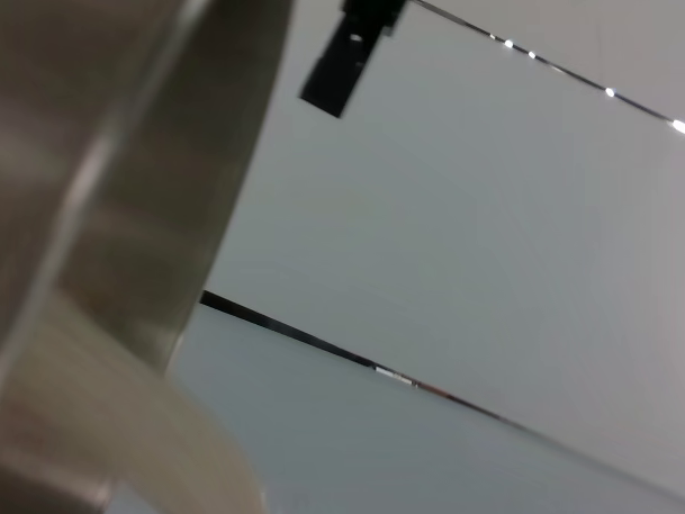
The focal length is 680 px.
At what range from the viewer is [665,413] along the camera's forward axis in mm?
839

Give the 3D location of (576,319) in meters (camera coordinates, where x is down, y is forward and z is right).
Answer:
(0.075, 0.804, 0.277)

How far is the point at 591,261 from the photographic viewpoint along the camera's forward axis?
0.774 metres

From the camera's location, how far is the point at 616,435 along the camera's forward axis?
861mm

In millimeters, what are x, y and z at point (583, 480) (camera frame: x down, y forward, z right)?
(276, 841, 297)

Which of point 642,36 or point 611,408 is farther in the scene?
point 611,408

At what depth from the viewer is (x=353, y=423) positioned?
2.551 ft

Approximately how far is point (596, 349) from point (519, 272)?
0.452 feet

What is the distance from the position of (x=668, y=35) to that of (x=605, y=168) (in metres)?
0.142

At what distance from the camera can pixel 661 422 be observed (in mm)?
845

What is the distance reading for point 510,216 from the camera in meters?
0.764

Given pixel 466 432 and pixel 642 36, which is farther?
pixel 466 432

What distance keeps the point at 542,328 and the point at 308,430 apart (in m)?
0.304

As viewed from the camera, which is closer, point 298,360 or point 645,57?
point 645,57

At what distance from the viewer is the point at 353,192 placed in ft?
2.545

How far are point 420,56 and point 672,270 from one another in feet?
1.216

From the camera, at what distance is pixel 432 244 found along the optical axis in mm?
790

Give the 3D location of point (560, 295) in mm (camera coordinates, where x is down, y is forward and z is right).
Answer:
(45, 794, 255)

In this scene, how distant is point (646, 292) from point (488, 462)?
268 millimetres

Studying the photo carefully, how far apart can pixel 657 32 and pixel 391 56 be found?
26.2cm

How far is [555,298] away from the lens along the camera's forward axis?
0.797 m
